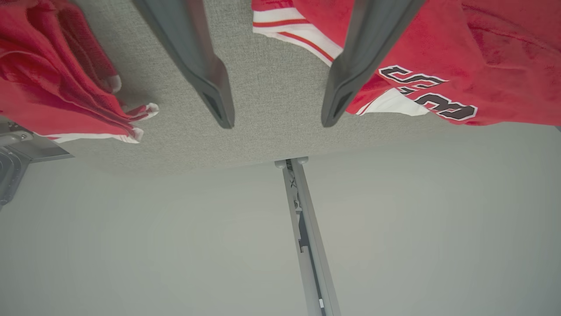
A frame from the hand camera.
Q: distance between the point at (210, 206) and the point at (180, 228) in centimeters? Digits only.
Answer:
10
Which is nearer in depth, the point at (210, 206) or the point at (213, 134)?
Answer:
point at (213, 134)
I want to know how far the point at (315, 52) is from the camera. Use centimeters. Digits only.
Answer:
21
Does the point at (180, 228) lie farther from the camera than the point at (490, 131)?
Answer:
Nope.
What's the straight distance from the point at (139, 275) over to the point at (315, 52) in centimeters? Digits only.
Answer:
70
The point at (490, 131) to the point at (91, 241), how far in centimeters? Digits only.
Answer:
136
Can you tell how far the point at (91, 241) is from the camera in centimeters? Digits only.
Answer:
61
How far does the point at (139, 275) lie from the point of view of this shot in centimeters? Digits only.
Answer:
56
